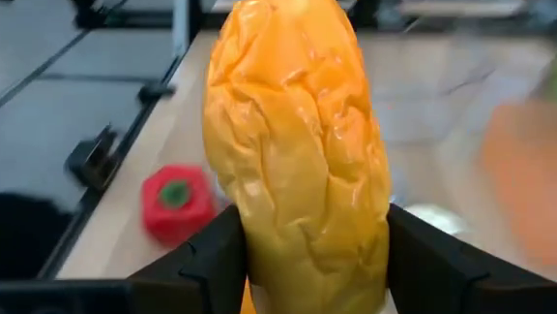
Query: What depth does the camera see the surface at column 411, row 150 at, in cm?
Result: That's 41.6 cm.
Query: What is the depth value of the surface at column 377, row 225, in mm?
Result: Close to 87 mm.
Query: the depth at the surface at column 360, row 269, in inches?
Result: About 3.3 in.
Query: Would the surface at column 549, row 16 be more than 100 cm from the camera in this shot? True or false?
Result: False
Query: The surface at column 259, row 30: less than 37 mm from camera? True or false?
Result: False
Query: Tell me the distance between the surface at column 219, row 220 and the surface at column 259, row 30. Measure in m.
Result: ~0.054 m
